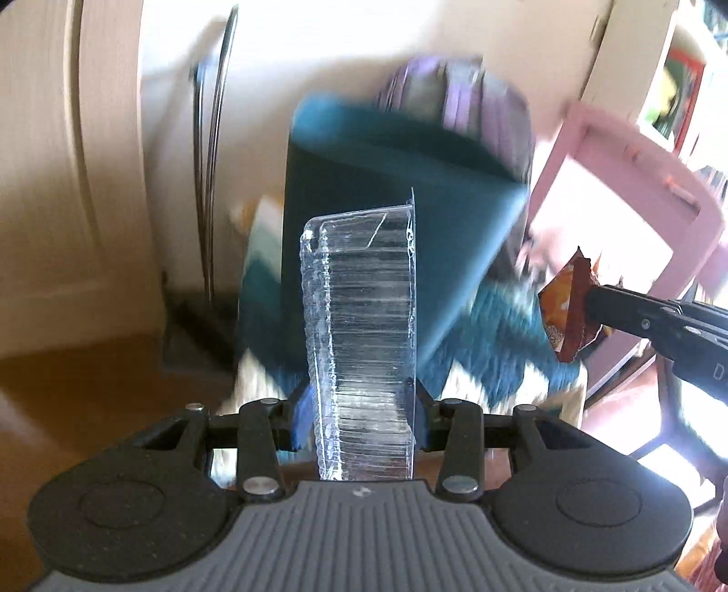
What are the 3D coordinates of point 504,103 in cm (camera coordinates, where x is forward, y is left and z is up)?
(54.1, -28.2, 39.1)

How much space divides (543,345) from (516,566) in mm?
608

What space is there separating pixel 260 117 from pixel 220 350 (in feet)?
1.84

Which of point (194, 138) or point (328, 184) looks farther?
point (194, 138)

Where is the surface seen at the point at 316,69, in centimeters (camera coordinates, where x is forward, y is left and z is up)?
(54.4, 8.4, 45.1)

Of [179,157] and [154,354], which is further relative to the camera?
[154,354]

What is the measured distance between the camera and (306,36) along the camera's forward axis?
490 mm

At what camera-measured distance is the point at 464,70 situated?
517mm

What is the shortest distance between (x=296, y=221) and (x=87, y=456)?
768 millimetres

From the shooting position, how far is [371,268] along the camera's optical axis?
123 millimetres

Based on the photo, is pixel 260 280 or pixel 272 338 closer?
pixel 272 338

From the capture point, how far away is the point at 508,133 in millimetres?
545

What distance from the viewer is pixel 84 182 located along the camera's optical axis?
18.43 inches

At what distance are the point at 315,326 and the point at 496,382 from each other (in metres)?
0.43

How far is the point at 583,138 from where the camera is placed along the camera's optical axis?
0.62 metres

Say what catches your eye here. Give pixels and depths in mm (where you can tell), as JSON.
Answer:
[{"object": "teal bin", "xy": [387, 182], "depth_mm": 230}, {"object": "crumpled wrapper", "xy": [569, 305]}, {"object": "clear plastic container", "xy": [364, 328]}]

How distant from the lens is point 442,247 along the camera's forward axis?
272 mm

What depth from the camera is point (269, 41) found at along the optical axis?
0.48 m
